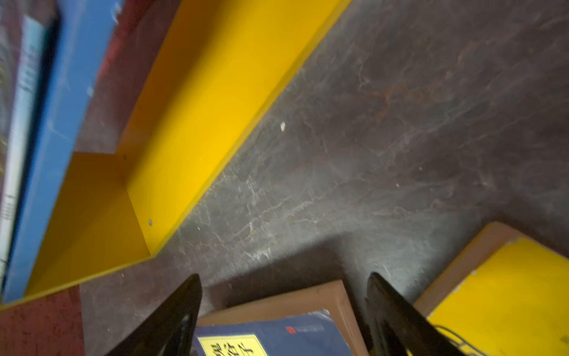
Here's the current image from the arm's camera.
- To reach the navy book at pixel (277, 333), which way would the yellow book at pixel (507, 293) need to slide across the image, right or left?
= left
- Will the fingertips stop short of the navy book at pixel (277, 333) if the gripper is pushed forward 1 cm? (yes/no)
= Yes.
